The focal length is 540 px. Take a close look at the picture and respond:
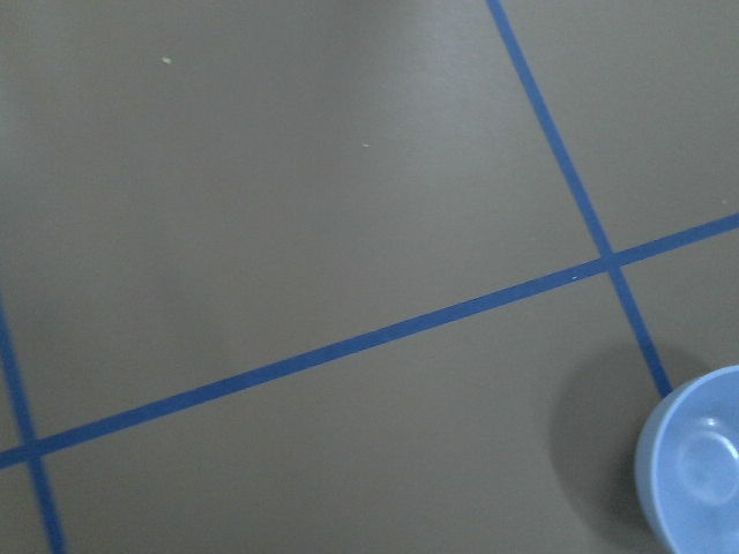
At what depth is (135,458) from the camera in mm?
361

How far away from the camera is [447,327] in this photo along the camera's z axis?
385 millimetres

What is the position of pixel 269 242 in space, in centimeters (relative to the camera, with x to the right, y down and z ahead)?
(-7.4, -2.7, 39.5)

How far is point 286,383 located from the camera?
372mm

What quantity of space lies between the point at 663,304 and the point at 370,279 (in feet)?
0.695

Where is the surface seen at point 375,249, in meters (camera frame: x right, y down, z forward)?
(0.005, -0.022, 0.392)

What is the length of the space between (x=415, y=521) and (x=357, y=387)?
96mm

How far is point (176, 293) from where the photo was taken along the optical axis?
38.5 centimetres

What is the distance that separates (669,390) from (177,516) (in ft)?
1.148

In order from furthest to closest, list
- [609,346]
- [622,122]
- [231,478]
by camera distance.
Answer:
1. [622,122]
2. [609,346]
3. [231,478]

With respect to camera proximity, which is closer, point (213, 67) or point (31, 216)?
point (31, 216)

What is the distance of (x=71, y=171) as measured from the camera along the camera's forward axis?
0.403 m

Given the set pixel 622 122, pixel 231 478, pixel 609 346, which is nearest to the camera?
pixel 231 478

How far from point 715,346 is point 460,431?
0.194 meters

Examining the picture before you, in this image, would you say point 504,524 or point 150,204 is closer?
point 504,524

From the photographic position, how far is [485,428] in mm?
369

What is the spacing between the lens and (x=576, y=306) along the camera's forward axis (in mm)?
387

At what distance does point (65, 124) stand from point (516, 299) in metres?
0.367

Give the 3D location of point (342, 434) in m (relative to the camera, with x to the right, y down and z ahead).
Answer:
(-0.018, 0.104, 0.360)

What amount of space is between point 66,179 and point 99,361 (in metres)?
0.143

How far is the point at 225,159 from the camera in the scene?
1.340 feet

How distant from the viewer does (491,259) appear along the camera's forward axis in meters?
0.390

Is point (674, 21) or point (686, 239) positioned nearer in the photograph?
point (686, 239)
